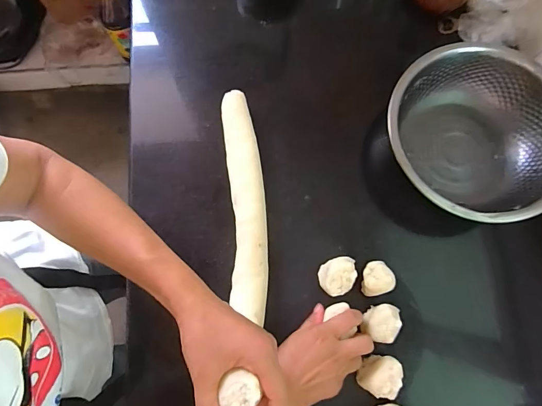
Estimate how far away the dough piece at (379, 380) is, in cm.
45.0
